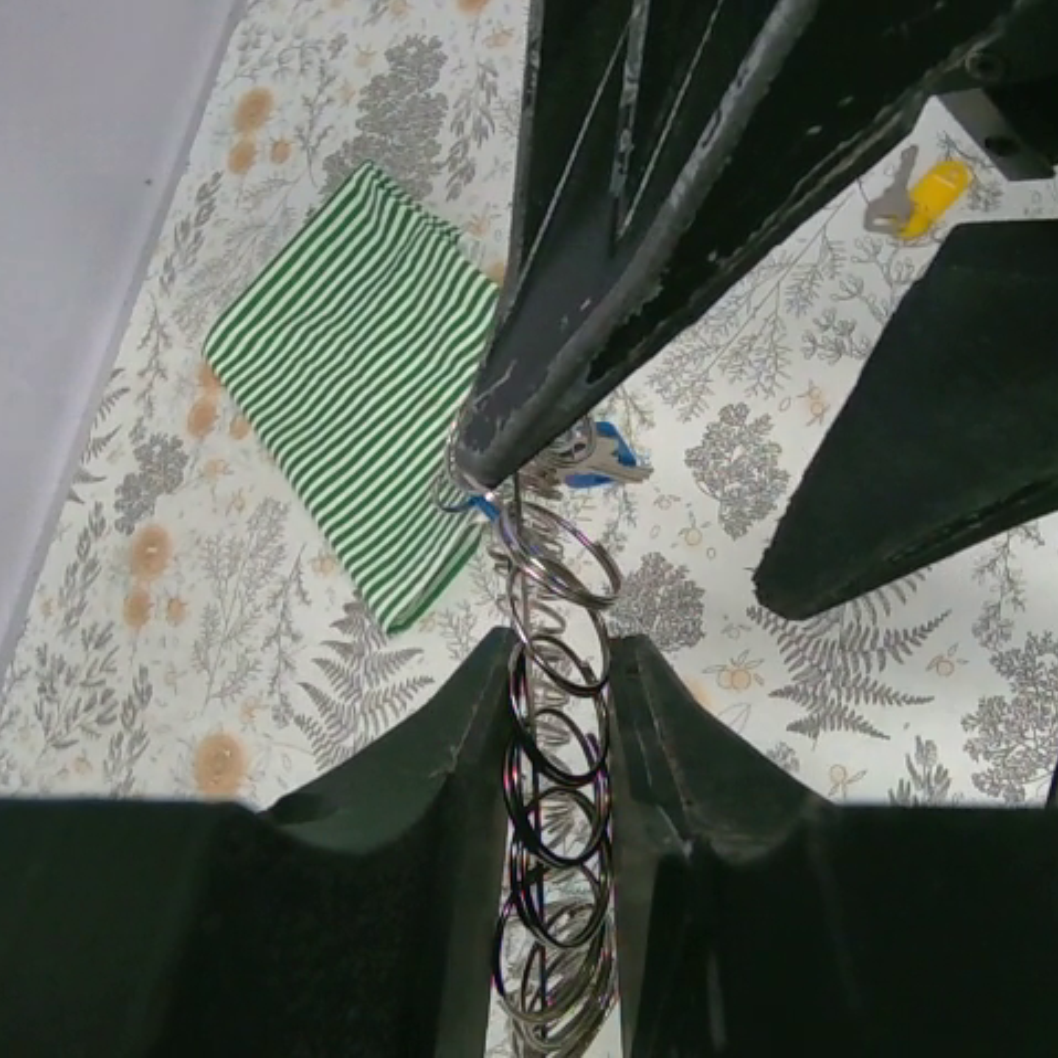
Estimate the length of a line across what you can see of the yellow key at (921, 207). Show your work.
True size ≈ 4.8 cm
Edge pixels: (899, 232), (962, 163)
Apparent size = sqrt((962 - 899)^2 + (232 - 163)^2) = 93 px
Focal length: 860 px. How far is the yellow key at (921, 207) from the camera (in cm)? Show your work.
Distance from the camera = focal length * true size / apparent size = 860 * 4.8 / 93 = 44.4 cm
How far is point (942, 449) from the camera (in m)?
0.14
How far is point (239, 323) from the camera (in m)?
0.61
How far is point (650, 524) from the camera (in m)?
0.48
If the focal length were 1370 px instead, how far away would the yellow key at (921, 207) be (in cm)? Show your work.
Distance from the camera = focal length * true size / apparent size = 1370 * 4.8 / 93 = 70.7 cm
